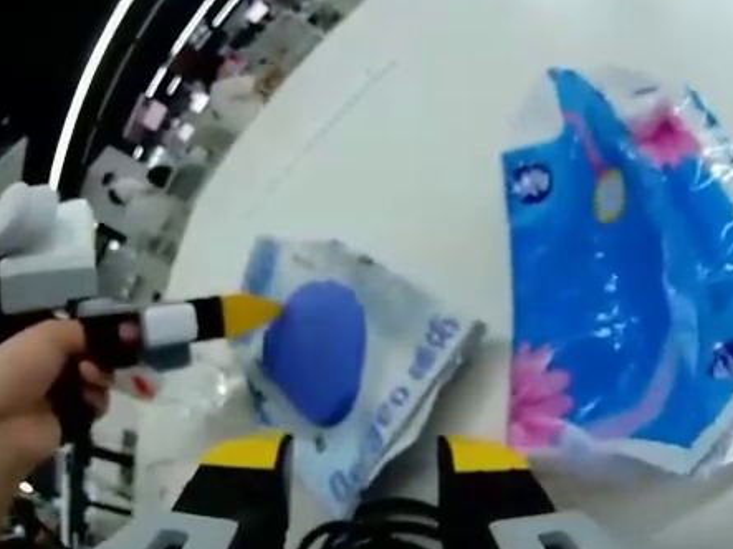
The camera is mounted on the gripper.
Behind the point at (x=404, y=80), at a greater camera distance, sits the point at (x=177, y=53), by 210.5 centimeters.
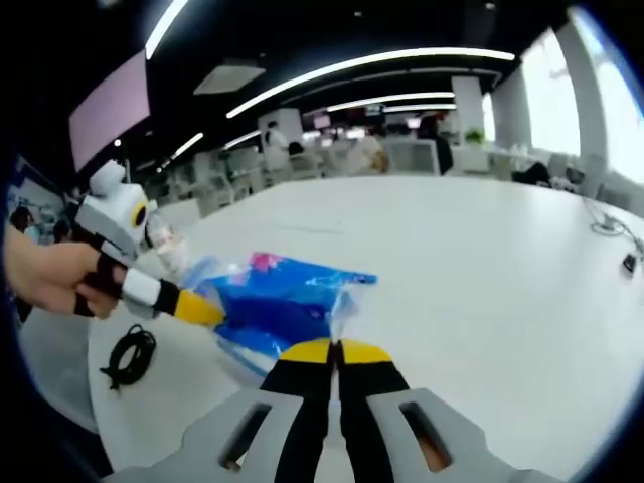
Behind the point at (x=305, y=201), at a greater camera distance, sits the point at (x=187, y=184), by 324.7 centimeters.
